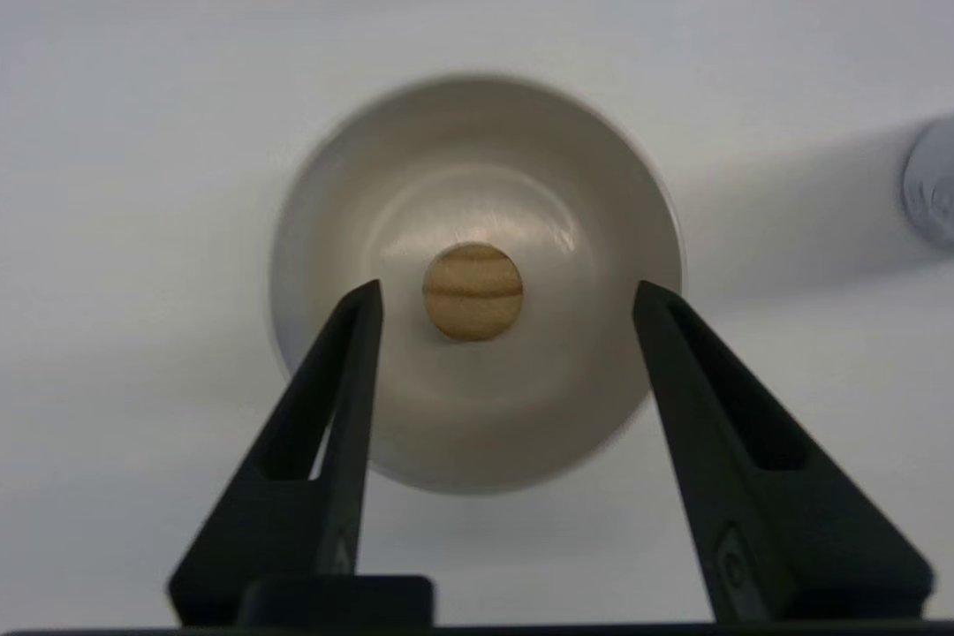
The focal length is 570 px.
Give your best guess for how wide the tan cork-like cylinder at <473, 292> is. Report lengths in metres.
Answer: The width of the tan cork-like cylinder at <473, 292> is 0.036 metres.
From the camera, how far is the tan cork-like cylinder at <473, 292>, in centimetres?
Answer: The camera sees the tan cork-like cylinder at <473, 292> at a depth of 20.4 centimetres.
